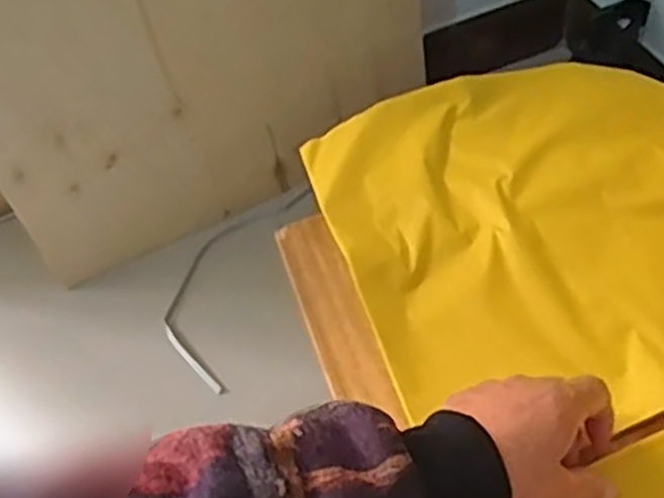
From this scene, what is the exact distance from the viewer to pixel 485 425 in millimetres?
371

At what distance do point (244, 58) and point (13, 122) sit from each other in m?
0.298

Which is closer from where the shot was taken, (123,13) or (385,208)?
(385,208)

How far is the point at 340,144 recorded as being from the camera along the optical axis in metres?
0.606

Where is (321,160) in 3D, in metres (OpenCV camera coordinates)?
(-0.007, -0.068, 0.602)

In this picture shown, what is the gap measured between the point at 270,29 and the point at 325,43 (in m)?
0.084

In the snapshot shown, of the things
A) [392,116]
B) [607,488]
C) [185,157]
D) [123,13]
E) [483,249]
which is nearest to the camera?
[607,488]

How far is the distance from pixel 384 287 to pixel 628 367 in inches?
6.30

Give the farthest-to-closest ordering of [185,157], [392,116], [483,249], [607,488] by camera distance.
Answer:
[185,157] > [392,116] > [483,249] > [607,488]

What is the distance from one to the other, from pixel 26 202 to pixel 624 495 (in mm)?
851

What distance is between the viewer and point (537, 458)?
1.189 feet

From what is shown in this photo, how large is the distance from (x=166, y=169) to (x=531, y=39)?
25.21 inches

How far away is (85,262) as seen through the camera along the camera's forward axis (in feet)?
3.725

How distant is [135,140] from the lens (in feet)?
3.392

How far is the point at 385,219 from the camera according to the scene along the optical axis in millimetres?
544

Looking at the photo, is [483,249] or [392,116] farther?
[392,116]

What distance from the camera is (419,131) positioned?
1.973 feet

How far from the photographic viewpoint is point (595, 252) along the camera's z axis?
517 mm

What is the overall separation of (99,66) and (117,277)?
341 millimetres

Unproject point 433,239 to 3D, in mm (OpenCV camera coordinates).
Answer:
(70, -6, 532)

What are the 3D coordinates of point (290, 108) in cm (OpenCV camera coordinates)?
(-5.8, -20.1, 111.5)

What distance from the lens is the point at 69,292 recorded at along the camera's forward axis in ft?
3.776

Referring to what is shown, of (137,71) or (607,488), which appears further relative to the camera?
(137,71)
